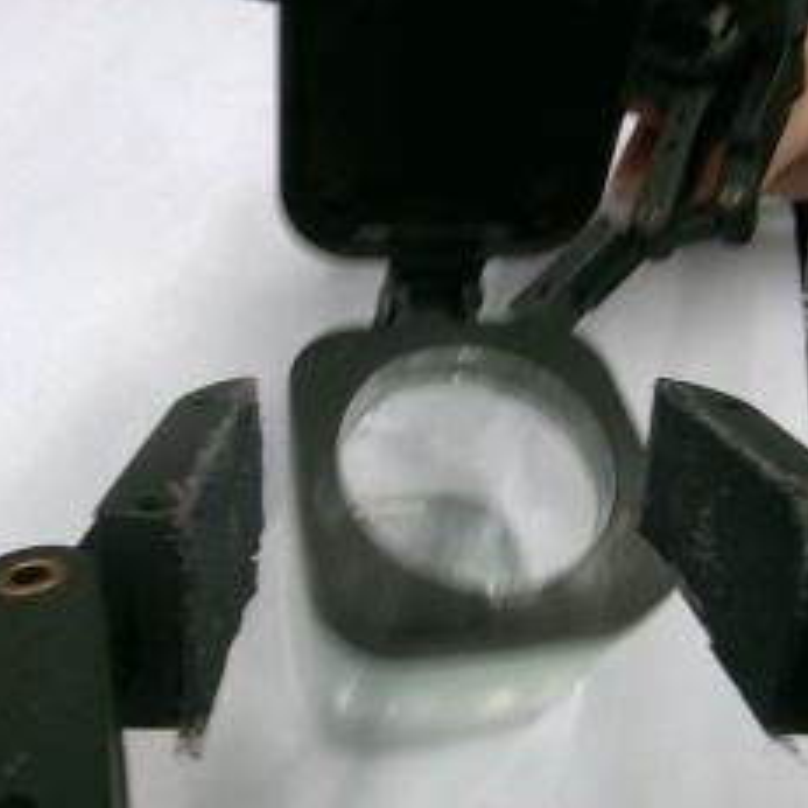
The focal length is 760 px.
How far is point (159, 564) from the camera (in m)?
0.07
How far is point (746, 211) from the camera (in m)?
0.20
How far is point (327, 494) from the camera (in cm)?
14.5
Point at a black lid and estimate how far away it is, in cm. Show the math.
Position in the image: (452, 64)
Endpoints: (281, 115), (620, 115)
Size in the image = 620 - 281 = 339 px
Real size ≈ 7.1 cm
Distance from the camera = focal length · real size / size in the image = 760 · 7.1 / 339 = 15.9 cm
